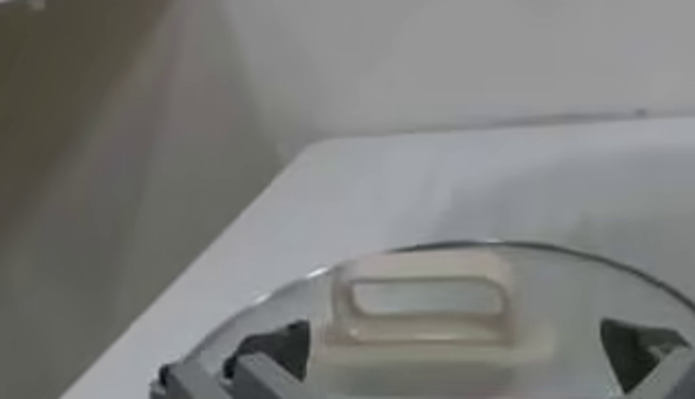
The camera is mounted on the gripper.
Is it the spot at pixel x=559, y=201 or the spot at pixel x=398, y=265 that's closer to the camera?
The spot at pixel x=398, y=265.
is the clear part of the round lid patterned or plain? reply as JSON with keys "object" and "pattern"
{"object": "round lid", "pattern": "plain"}
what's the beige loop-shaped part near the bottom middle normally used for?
It's a handle, used for gripping and lifting the thing it's attached to.
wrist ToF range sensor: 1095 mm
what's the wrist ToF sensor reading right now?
1095 mm
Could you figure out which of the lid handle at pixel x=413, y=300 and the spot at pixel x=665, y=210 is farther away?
The spot at pixel x=665, y=210.
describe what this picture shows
A wrist-camera view of a round, clear glass lid with a beige handle, between dark gripper fingers, with a white surface and pale walls behind it.
